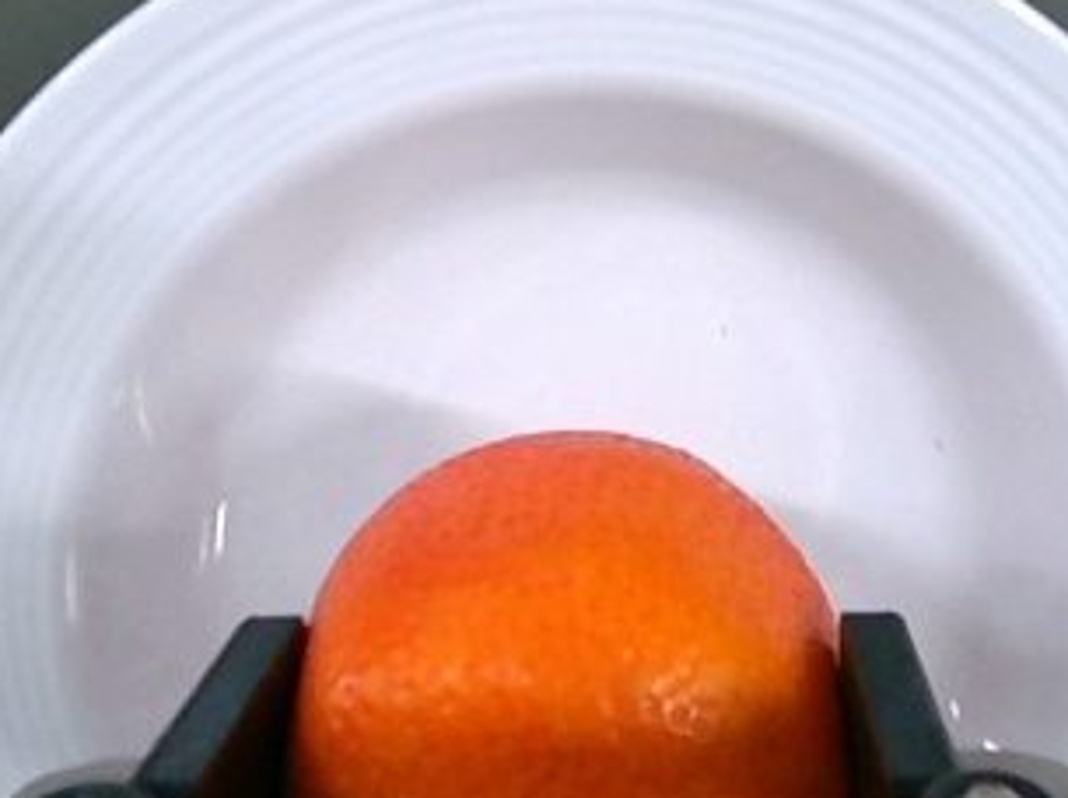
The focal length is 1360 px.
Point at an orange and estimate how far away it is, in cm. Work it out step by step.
Pixel: (569, 785)
Opposite edges: (295, 740), (842, 740)
Apparent size = 842 - 295 = 547 px
True size ≈ 5.6 cm
Depth = focal length * true size / apparent size = 1360 * 5.6 / 547 = 13.9 cm
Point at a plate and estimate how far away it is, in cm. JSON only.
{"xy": [695, 162], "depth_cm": 20.9}
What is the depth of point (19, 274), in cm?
19.4
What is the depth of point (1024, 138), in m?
0.199
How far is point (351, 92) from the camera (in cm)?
19.4
